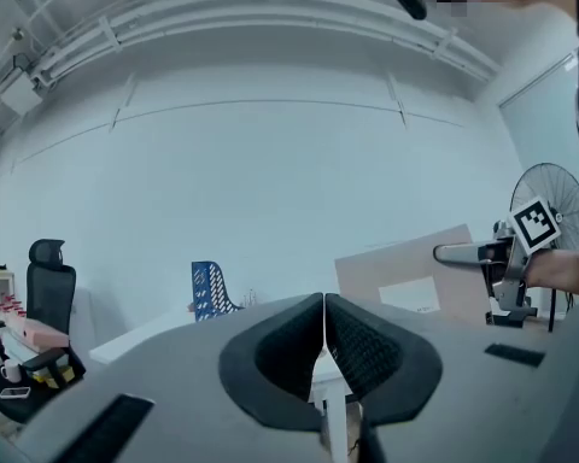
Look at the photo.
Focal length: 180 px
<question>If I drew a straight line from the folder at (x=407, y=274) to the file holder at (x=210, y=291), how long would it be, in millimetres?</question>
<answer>736</answer>
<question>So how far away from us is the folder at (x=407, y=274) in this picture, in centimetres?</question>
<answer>25.4</answer>
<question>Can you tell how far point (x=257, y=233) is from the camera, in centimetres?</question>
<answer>105.8</answer>
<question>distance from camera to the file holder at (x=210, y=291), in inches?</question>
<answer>29.4</answer>
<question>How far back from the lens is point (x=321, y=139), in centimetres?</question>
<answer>110.5</answer>
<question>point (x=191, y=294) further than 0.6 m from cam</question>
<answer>Yes.</answer>
